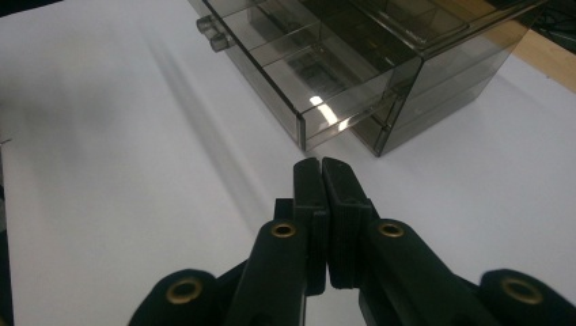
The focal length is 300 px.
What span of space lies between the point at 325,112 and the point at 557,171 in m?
0.23

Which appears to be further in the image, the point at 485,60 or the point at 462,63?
the point at 485,60

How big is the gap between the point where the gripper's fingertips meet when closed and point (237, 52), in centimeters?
12.7

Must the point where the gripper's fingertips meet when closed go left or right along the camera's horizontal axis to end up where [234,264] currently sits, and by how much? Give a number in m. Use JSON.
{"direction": "left", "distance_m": 0.046}

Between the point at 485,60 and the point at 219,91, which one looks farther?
the point at 219,91

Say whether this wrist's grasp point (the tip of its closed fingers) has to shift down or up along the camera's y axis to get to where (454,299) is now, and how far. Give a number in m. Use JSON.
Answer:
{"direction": "down", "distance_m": 0.017}

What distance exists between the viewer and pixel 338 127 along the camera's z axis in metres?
0.18

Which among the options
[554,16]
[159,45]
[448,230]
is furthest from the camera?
[554,16]

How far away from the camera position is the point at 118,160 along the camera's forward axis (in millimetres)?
252

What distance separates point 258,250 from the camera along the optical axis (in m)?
0.06

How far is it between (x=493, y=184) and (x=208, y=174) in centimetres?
23.6

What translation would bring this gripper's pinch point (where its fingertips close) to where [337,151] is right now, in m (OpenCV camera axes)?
(0.035, -0.016, 0.147)

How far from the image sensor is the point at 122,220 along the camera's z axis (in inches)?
8.81

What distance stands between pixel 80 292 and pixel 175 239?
6.7cm

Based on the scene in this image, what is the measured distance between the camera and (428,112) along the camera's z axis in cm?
23.7

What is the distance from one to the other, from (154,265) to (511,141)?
316 mm

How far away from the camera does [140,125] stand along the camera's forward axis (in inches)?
10.79

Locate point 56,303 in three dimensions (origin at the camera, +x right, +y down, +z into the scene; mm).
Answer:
(-152, 93, 193)

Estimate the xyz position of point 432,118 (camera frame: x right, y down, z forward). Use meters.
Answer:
(0.127, -0.038, 0.258)

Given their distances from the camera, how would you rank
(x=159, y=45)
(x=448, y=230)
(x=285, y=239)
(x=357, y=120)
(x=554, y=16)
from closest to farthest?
(x=285, y=239) → (x=357, y=120) → (x=448, y=230) → (x=159, y=45) → (x=554, y=16)

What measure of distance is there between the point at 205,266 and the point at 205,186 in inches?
2.51

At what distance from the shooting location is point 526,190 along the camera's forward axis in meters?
0.24

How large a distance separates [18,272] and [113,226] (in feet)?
0.21

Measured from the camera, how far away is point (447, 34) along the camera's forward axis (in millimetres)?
178

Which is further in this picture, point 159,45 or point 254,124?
point 159,45

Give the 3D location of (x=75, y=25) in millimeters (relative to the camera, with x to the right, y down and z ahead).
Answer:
(-256, -166, 354)

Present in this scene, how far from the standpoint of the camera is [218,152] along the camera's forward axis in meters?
0.26
